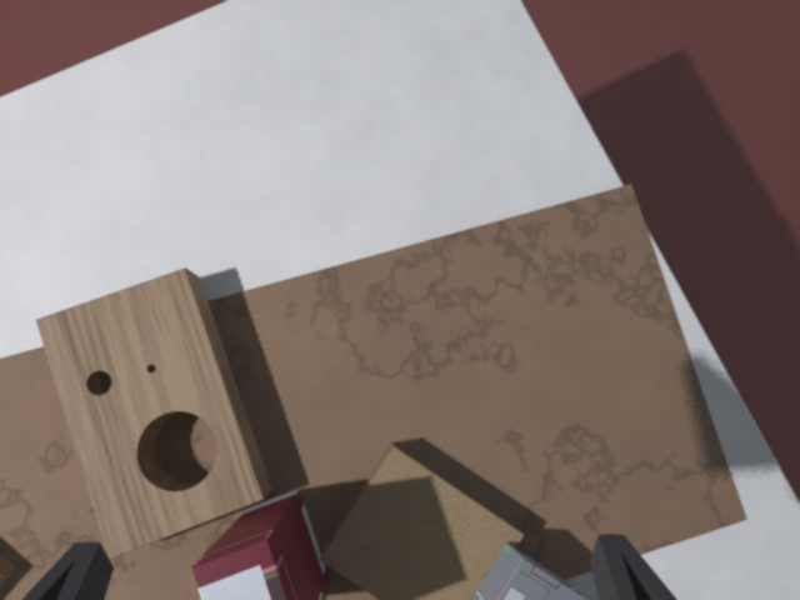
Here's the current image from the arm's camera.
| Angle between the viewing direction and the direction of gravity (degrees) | 8 deg |
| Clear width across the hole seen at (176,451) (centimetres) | 4.8cm |
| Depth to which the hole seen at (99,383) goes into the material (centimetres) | 2.0cm |
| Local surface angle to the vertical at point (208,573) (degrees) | 90 deg |
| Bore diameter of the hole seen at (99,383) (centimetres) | 1.5cm |
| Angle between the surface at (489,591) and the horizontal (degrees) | 76 deg |
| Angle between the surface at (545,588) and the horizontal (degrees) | 14 deg |
